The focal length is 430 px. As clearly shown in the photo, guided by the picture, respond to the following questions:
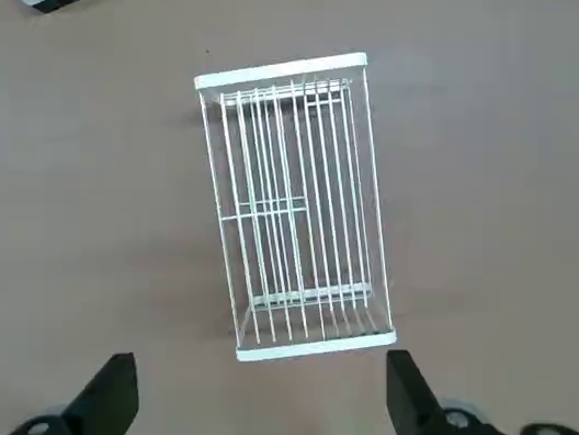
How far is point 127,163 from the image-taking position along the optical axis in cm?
61.8

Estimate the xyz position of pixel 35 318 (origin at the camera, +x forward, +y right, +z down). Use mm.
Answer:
(655, -393, 155)

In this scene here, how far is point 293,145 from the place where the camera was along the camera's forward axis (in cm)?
61.1

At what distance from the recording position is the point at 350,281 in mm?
600

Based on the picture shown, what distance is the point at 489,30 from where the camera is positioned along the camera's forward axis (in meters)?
0.582

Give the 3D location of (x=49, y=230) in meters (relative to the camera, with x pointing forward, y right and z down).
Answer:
(0.634, -0.360, 0.019)

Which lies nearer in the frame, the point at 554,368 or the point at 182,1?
the point at 182,1

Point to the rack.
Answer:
(293, 210)

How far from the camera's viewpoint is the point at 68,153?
617 mm

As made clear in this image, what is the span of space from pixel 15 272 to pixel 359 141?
554mm

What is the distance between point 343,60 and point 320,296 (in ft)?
1.154

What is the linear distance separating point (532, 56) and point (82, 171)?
2.186 ft

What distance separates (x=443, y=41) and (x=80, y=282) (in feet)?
2.098

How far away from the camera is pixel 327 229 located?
0.630 m

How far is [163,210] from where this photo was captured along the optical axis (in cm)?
62.8

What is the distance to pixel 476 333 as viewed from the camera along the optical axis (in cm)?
65.0

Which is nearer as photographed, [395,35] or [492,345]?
[395,35]
